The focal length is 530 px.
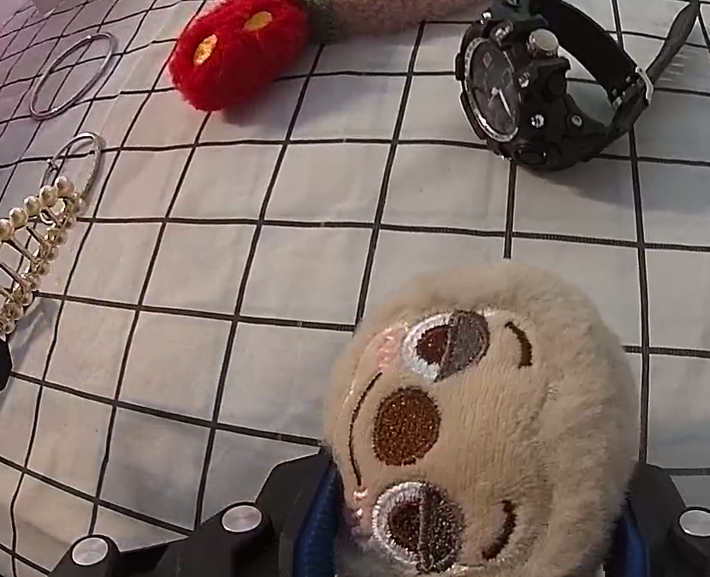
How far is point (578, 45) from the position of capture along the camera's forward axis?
179mm

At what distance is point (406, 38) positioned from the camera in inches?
9.08

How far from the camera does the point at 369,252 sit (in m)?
0.19

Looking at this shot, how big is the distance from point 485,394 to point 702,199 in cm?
14.5

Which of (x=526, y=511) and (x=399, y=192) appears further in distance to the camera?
(x=399, y=192)

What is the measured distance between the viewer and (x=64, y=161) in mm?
259

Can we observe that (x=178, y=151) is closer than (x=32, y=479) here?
No

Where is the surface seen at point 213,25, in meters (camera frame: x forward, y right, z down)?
(0.213, -0.070, -0.117)

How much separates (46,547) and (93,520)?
0.03 metres

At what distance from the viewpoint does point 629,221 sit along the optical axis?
16.9 centimetres

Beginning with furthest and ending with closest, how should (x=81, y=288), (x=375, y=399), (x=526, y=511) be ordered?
(x=81, y=288) → (x=375, y=399) → (x=526, y=511)

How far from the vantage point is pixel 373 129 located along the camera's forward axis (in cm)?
21.1

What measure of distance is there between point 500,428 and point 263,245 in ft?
0.46

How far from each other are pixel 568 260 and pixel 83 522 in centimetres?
20.9

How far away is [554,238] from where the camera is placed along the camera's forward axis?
0.569 ft

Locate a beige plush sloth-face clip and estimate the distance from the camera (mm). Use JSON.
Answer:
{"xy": [476, 452], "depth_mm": 78}

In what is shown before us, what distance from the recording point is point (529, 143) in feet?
0.53

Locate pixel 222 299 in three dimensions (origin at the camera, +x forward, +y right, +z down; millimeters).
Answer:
(196, -50, 4)
